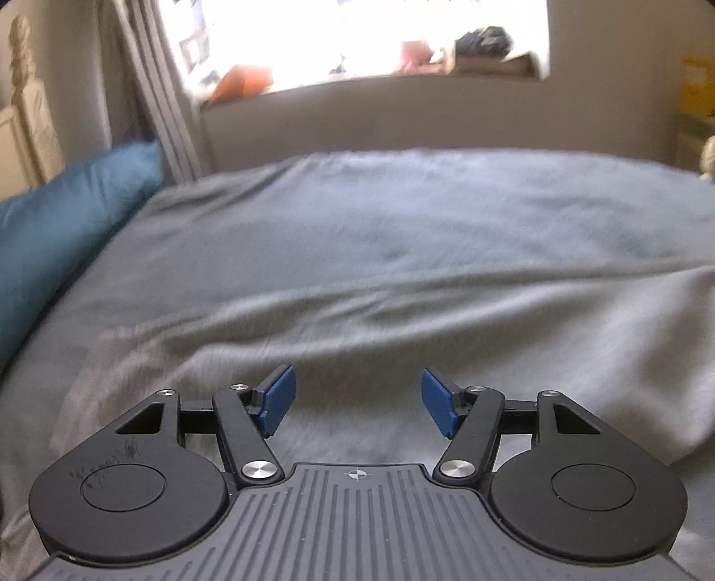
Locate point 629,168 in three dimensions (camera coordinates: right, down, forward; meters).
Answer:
(0.556, -0.261, 0.488)

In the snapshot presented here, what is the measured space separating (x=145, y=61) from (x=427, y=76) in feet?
3.401

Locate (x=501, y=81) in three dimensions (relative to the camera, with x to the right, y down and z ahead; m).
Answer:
(0.532, -0.804, 0.996)

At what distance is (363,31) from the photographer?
4.527 ft

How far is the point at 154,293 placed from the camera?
0.324 meters

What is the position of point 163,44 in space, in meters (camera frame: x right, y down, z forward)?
(-0.741, -0.941, 0.833)

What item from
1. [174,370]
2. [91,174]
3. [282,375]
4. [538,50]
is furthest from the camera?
[538,50]

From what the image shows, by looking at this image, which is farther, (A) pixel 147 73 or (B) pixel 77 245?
(A) pixel 147 73

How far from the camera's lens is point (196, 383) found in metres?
0.211

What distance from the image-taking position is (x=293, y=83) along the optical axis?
1125 mm

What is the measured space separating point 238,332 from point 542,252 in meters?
0.289

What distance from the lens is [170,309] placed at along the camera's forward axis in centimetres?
29.7

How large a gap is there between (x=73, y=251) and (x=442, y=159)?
636 mm

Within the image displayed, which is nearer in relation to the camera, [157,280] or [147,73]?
[157,280]

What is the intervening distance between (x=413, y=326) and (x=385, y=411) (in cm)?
6.9

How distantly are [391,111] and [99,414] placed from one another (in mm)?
1245

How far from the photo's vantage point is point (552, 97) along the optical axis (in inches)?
38.90

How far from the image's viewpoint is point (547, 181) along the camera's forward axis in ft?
1.432

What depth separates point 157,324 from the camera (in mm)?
275

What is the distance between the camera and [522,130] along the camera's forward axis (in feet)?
3.568

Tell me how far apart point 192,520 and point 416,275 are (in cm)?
25.7

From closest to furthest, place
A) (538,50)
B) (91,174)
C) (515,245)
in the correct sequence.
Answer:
(515,245), (91,174), (538,50)

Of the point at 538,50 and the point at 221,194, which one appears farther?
the point at 538,50
